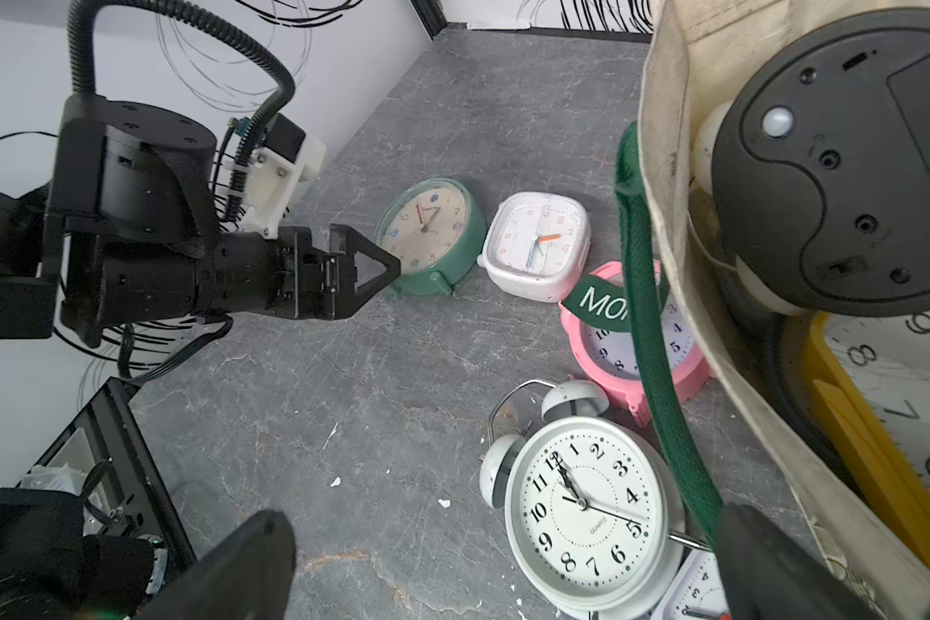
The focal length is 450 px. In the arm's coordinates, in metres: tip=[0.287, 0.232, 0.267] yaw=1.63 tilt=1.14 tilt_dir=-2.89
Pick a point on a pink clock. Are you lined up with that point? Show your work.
Pink clock: at (605, 349)
Spot straight below the gripper: (651, 594)
Error right in the picture ≈ -0.009 m
Error up in the picture ≈ 0.149 m
Picture right, in the arm's axes = (cos(yaw), sin(yaw)) = (cos(1.63), sin(1.63)) = (-0.059, 0.998)
Picture up, in the arm's axes = (-sin(yaw), cos(yaw)) = (-0.998, -0.059)
Move = error right × picture right + error up × picture up = -0.009 × (-0.059, 0.998) + 0.149 × (-0.998, -0.059) = (-0.148, -0.018) m
New position = tip + move = (0.287, 0.232) + (-0.148, -0.018) = (0.139, 0.214) m
Distance to move = √((-0.148)² + (-0.018)²) = 0.149 m
Lined up (within 0.02 m)? 0.149 ≥ 0.02, so no
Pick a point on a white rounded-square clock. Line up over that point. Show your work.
White rounded-square clock: at (537, 239)
Spot straight below the gripper: (651, 594)
Error right in the picture ≈ -0.056 m
Error up in the picture ≈ 0.257 m
Picture right, in the arm's axes = (cos(yaw), sin(yaw)) = (cos(1.63), sin(1.63)) = (-0.059, 0.998)
Picture up, in the arm's axes = (-sin(yaw), cos(yaw)) = (-0.998, -0.059)
Move = error right × picture right + error up × picture up = -0.056 × (-0.059, 0.998) + 0.257 × (-0.998, -0.059) = (-0.253, -0.071) m
New position = tip + move = (0.287, 0.232) + (-0.253, -0.071) = (0.034, 0.161) m
Distance to move = √((-0.253)² + (-0.071)²) = 0.263 m
Lined up before moving (within 0.02 m)? 0.263 ≥ 0.02, so no
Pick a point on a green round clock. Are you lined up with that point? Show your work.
Green round clock: at (433, 223)
Spot straight below the gripper: (651, 594)
Error right in the picture ≈ -0.172 m
Error up in the picture ≈ 0.315 m
Picture right, in the arm's axes = (cos(yaw), sin(yaw)) = (cos(1.63), sin(1.63)) = (-0.059, 0.998)
Picture up, in the arm's axes = (-sin(yaw), cos(yaw)) = (-0.998, -0.059)
Move = error right × picture right + error up × picture up = -0.172 × (-0.059, 0.998) + 0.315 × (-0.998, -0.059) = (-0.304, -0.190) m
New position = tip + move = (0.287, 0.232) + (-0.304, -0.190) = (-0.017, 0.042) m
Distance to move = √((-0.304)² + (-0.190)²) = 0.358 m
Lined up (within 0.02 m)? 0.358 ≥ 0.02, so no
